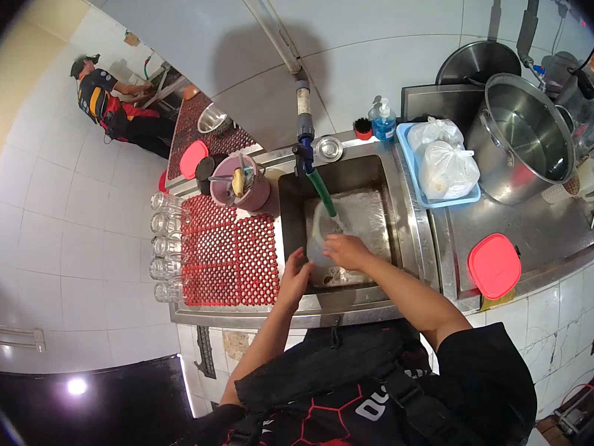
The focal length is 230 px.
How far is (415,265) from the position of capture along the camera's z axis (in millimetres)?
567

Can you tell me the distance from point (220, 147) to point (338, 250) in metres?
0.673

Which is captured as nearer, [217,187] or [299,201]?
[217,187]

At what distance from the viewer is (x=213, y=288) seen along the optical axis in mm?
774

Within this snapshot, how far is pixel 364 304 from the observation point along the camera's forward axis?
59.2 centimetres

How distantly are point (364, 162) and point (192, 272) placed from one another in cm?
83.6

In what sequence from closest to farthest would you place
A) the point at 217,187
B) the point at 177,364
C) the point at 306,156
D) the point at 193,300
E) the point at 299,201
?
the point at 306,156 < the point at 217,187 < the point at 193,300 < the point at 299,201 < the point at 177,364

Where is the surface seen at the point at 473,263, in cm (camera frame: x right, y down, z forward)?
(47.8, 10.8, 47.6)

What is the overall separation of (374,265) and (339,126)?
0.461 m

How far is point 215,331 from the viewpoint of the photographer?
68.83 inches

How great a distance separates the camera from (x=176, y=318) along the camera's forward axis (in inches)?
31.26

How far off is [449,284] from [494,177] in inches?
12.76

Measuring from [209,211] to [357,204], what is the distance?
595mm

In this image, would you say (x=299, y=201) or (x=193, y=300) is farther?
(x=299, y=201)

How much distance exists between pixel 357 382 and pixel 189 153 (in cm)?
107.0

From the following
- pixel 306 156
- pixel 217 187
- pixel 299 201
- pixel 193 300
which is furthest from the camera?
pixel 299 201

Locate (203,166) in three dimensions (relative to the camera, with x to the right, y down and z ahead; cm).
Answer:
(-37.6, -22.9, 84.9)

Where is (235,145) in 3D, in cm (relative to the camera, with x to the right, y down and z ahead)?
(-25.0, -31.4, 87.1)

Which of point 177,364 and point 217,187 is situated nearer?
point 217,187

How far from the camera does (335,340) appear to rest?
10.74 inches

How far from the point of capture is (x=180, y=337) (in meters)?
1.893

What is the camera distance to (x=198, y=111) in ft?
3.451

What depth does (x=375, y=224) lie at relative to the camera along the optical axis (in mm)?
886
